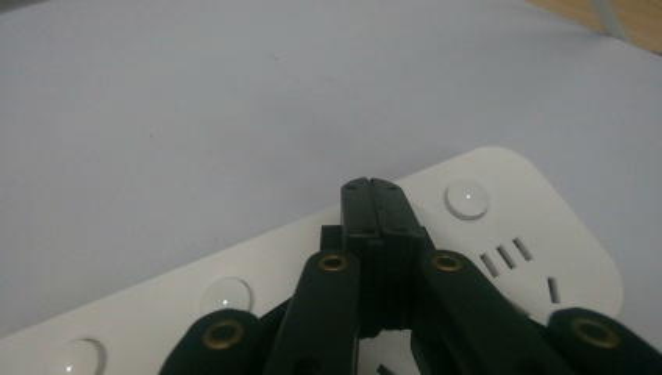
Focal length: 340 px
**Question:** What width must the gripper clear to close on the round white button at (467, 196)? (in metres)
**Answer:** 0.015 m

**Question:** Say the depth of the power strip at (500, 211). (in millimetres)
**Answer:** 117 mm

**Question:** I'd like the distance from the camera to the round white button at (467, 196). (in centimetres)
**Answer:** 11.8 cm

